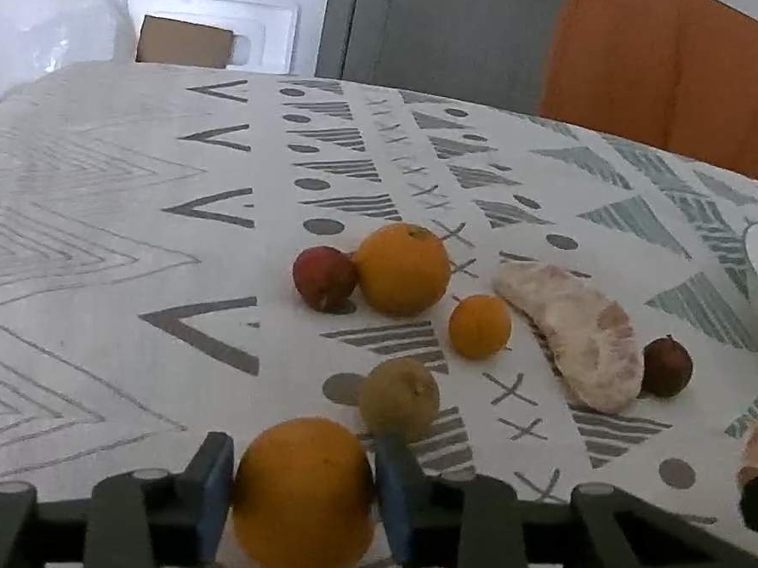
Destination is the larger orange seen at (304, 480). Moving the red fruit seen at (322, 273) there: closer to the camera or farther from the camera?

closer

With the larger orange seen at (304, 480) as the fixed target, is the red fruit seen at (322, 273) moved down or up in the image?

down

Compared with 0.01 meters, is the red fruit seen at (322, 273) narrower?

no

